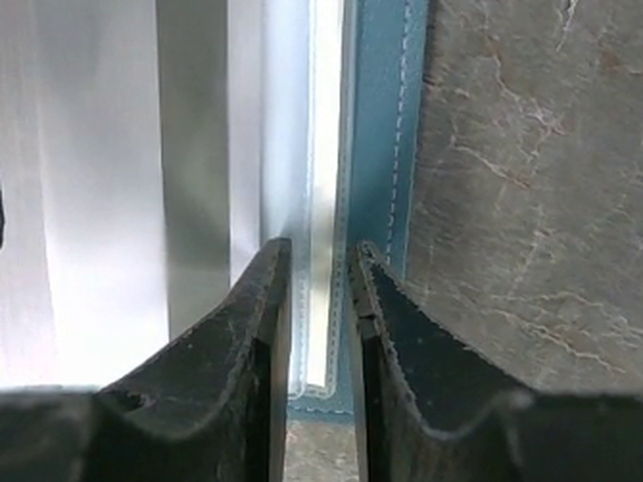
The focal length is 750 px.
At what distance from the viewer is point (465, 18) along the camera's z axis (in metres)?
0.142

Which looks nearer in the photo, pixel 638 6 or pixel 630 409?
pixel 630 409

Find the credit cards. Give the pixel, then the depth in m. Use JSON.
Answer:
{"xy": [110, 129], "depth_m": 0.145}

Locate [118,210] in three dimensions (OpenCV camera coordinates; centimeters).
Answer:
(-4.0, -0.6, 14.9)

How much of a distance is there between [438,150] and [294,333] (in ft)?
0.158

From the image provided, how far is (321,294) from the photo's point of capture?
0.157 metres

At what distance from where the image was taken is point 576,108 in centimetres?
14.6

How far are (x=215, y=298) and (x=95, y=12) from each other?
61mm

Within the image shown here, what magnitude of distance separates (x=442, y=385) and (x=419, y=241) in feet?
0.250

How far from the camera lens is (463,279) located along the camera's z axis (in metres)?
0.158

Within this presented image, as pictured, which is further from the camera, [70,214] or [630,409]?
[70,214]

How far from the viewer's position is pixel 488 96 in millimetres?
146

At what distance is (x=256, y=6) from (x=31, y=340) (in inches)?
3.24

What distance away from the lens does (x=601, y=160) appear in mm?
148

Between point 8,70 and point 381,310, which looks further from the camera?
point 8,70

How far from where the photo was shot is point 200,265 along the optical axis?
15.4 centimetres

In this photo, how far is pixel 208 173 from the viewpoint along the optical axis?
0.486ft

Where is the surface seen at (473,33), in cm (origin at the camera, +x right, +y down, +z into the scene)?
(2.9, -4.0, 14.2)
